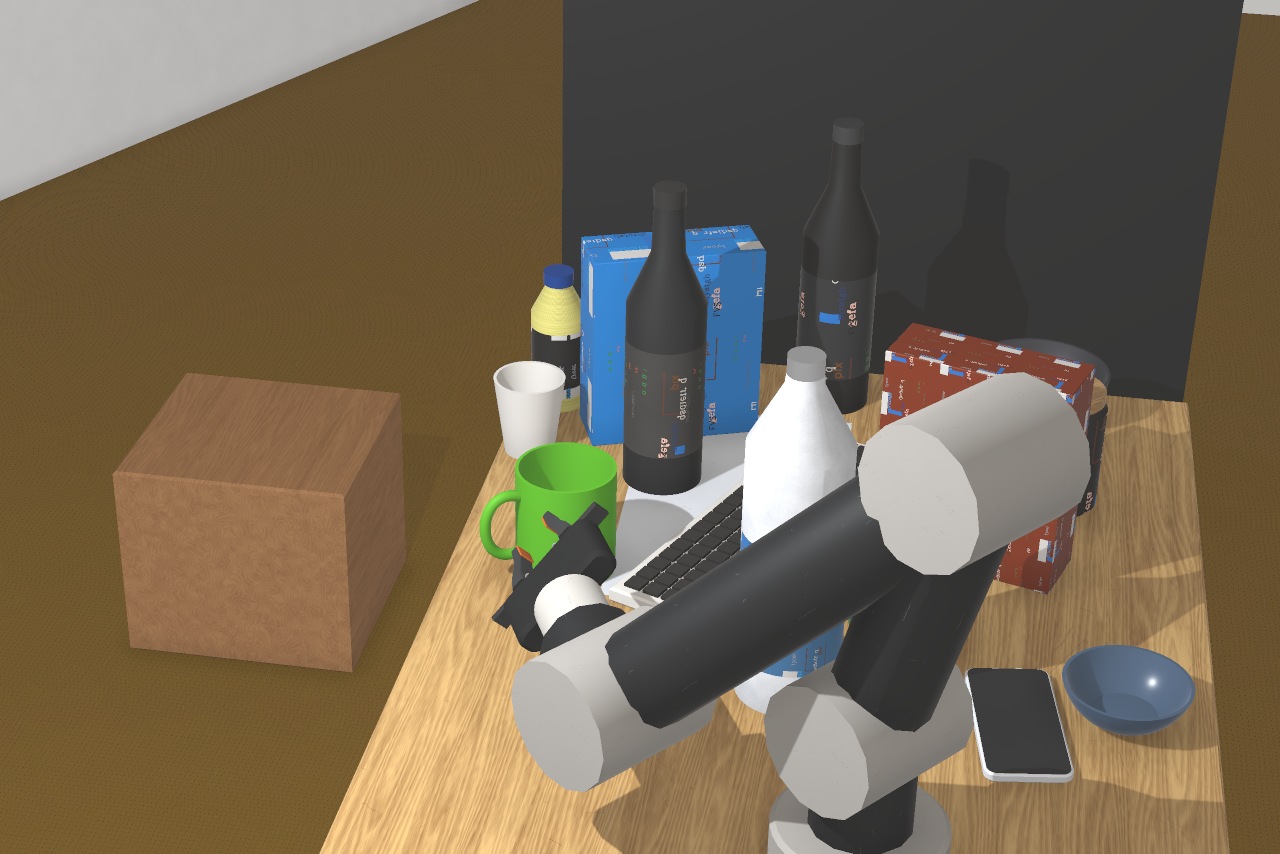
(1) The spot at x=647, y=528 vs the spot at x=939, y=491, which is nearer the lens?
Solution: The spot at x=939, y=491.
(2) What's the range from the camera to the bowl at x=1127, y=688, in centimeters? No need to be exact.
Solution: About 193 cm.
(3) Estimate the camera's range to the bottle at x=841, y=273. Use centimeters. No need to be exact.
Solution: Roughly 227 cm.
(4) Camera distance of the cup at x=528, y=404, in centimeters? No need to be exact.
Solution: It's 222 cm away.
